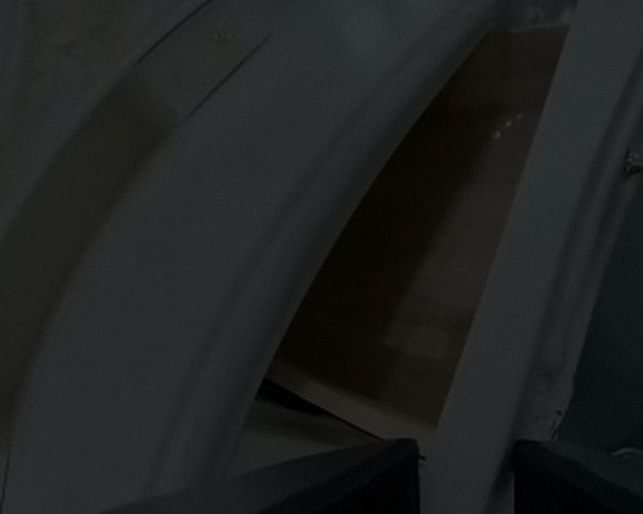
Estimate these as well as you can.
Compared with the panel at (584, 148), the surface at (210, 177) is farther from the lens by 112 mm.
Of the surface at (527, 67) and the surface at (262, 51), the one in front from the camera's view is the surface at (527, 67).
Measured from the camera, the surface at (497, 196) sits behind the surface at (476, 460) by 158 mm.
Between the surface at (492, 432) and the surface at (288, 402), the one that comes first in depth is the surface at (492, 432).
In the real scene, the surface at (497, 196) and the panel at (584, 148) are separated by 147 mm, point to point.
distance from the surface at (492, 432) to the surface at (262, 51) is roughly 418 mm
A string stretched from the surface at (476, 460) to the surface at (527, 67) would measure 300 mm.
